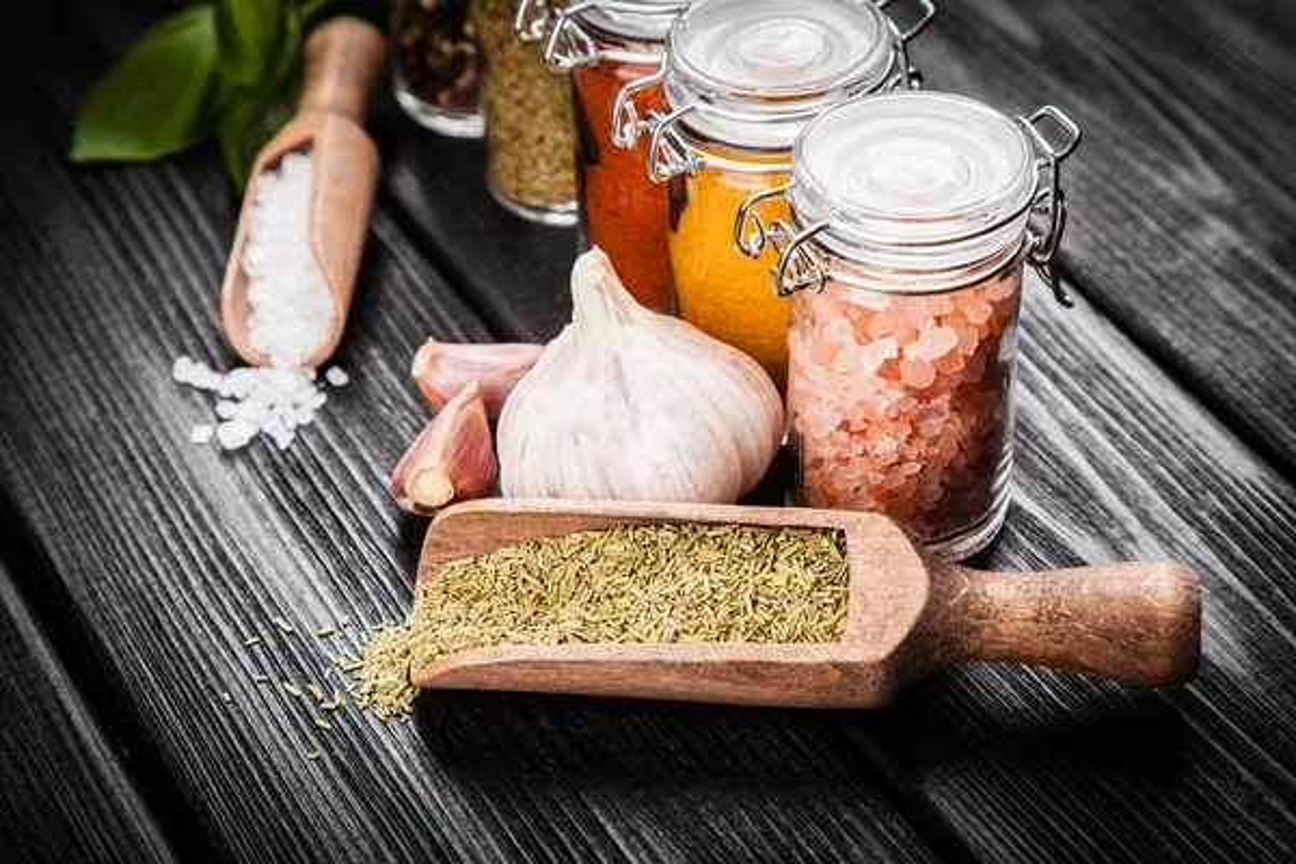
the large wooden scoop with herbs at column 880, row 616 vs pixel column 962, row 42 nearer: the large wooden scoop with herbs at column 880, row 616
depth to the glass lid at column 916, row 171: 0.482 m
the glass jar at column 912, row 305 depth: 0.482 m
measured depth of pixel column 27, row 636: 0.534 m
pixel column 59, row 52 z distance from camera: 0.702 m
pixel column 925, row 729 depth from viewpoint: 0.495 m
